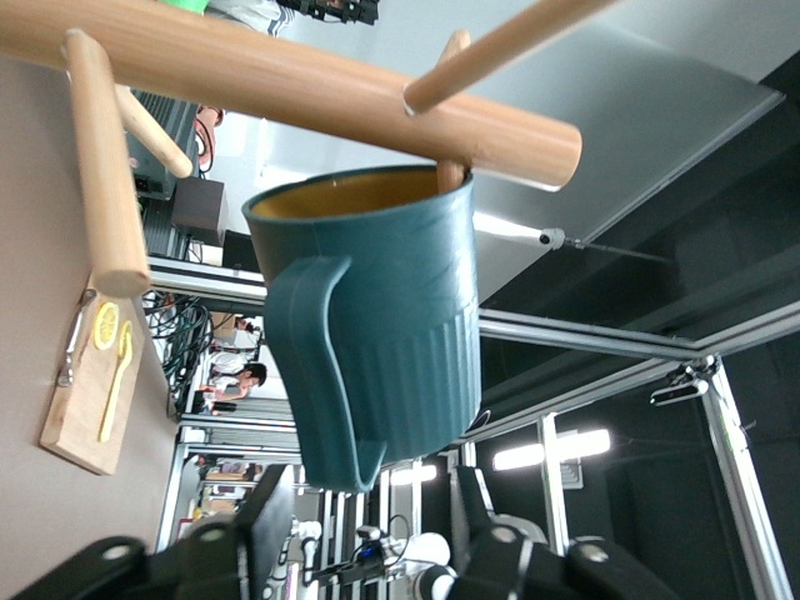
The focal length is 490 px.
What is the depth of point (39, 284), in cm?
44.5
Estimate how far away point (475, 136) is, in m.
0.159
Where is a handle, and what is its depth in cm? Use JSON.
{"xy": [308, 364], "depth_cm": 12.7}
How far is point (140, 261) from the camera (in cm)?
9.9
